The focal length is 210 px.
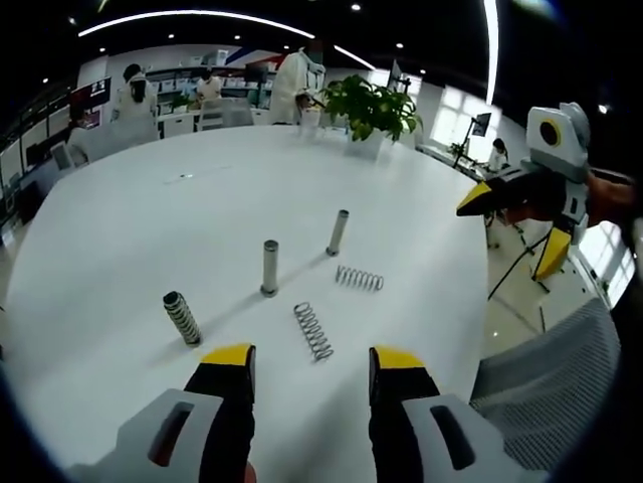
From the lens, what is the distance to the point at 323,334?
175mm

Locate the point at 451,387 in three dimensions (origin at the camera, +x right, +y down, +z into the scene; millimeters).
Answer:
(129, 130, 141)

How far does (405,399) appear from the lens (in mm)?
59

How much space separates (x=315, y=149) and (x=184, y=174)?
1.565 feet

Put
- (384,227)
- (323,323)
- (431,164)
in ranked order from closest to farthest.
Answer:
1. (323,323)
2. (384,227)
3. (431,164)

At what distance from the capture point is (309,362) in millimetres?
153

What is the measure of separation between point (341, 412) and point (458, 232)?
1.454 feet

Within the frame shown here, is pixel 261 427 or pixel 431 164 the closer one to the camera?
pixel 261 427

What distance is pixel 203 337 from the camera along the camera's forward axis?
0.148 metres

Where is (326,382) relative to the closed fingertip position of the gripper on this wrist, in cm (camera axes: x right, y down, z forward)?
(0.4, 4.2, 2.6)

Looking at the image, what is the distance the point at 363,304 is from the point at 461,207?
0.463ft

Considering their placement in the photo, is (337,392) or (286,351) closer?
(337,392)

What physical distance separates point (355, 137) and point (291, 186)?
450 millimetres

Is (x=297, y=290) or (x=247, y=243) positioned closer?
(x=297, y=290)

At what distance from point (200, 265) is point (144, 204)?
0.683 ft

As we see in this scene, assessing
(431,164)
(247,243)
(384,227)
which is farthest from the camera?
(431,164)

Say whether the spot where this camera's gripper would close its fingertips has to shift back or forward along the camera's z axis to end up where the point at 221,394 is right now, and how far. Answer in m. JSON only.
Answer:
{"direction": "back", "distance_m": 0.061}

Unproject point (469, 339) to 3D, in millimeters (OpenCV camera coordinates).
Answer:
(181, 104, 187)

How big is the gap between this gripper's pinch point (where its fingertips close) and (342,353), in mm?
58

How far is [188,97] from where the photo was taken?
7.206ft

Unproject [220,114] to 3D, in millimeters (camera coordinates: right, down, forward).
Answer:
(-1221, -1745, 2098)

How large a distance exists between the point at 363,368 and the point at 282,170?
0.437 metres

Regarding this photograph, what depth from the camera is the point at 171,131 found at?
73.78 inches

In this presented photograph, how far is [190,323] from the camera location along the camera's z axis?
12.5cm

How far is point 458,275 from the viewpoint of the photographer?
0.917 feet

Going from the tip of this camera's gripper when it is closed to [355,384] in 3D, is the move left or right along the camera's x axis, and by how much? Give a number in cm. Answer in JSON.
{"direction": "right", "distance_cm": 2.7}

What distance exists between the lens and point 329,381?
14.2 cm
